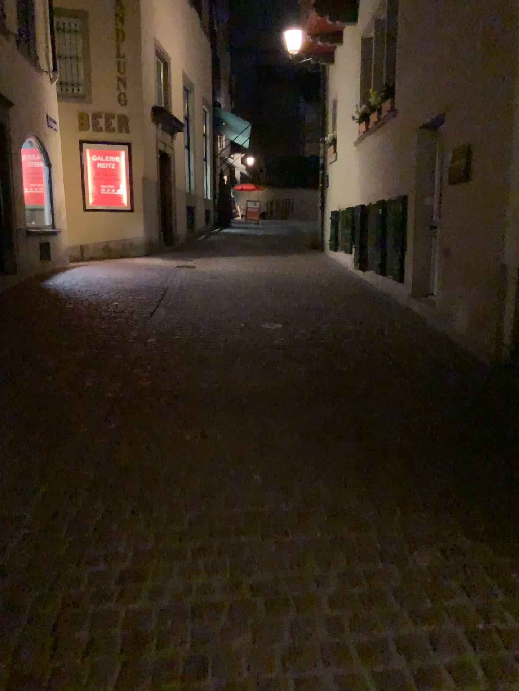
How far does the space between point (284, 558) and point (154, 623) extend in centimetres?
52

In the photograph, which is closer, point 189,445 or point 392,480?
point 392,480

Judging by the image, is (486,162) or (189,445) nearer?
(189,445)

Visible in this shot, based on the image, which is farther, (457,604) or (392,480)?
(392,480)

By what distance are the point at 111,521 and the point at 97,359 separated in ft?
7.98

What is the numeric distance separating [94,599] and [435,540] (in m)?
1.25

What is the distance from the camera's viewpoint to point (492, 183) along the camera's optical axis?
435 centimetres

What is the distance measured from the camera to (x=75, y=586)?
6.49 feet

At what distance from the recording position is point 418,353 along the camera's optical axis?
15.1 feet

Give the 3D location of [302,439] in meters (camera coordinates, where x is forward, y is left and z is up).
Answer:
(3.10, -0.24, -0.55)

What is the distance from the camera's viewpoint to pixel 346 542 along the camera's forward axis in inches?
85.1

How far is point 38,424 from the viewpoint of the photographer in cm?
333

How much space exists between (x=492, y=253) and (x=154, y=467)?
10.2 ft

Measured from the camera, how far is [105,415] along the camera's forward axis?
11.4ft

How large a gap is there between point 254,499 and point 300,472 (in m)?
0.33

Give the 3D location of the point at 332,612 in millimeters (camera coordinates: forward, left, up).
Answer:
(1796, -232, -864)

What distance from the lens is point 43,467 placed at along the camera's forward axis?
2830 millimetres

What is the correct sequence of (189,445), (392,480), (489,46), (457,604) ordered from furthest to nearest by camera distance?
(489,46), (189,445), (392,480), (457,604)

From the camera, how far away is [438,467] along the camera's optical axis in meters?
2.74

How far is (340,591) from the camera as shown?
74.5 inches

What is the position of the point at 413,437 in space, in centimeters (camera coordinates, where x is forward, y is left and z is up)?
(309, -84, -54)

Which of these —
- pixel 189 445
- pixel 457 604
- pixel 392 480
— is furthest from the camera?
pixel 189 445

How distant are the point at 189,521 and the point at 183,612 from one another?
0.53 meters
